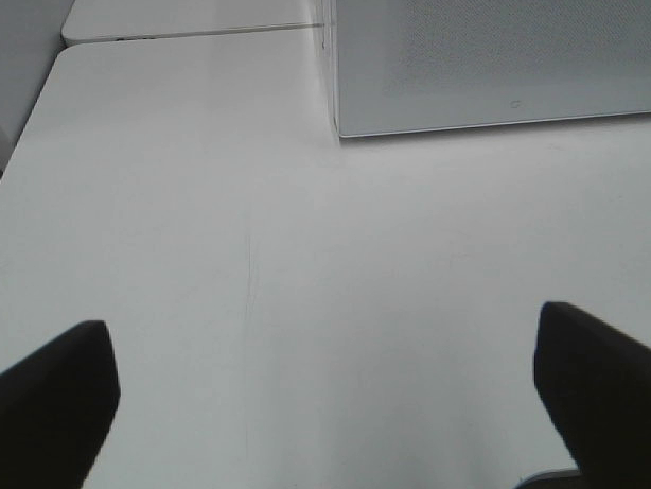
Estimate the distance between the camera and point <256, 185>. (in millimeters) Leave out the unit. 522
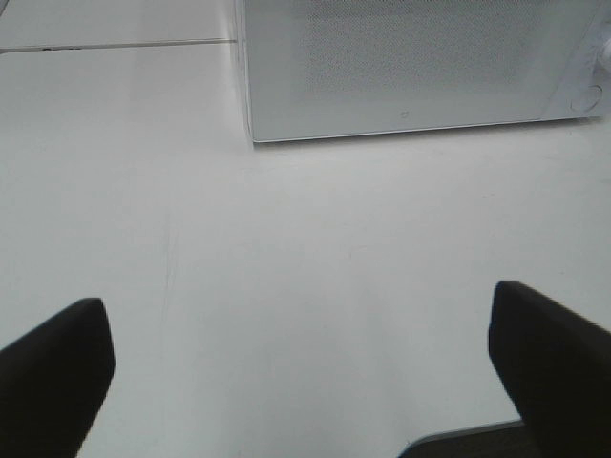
Estimate the distance between the camera and point <488, 135>. (in millimeters) Leave out the unit. 580
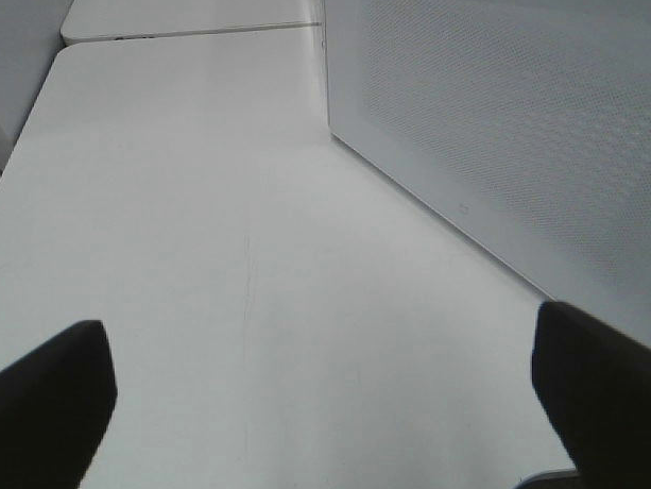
Estimate the distance between the camera and point <406, 479>. (in millimeters) Leave out the unit. 344
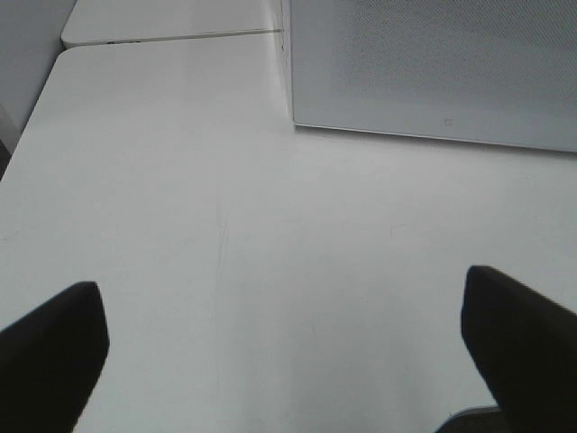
Estimate the distance between the camera and point <141, 338>. (in millimeters) Leave out the unit. 388
